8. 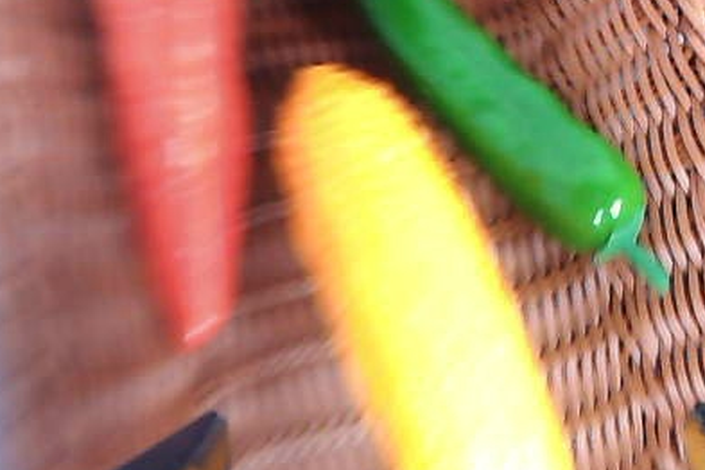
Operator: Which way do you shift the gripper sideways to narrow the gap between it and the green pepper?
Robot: Right.
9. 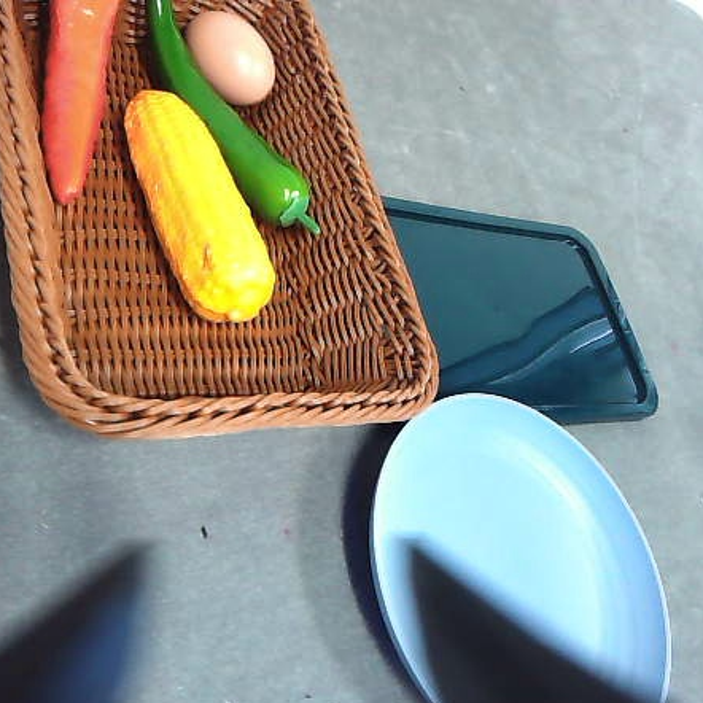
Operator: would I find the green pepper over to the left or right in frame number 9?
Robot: Left.
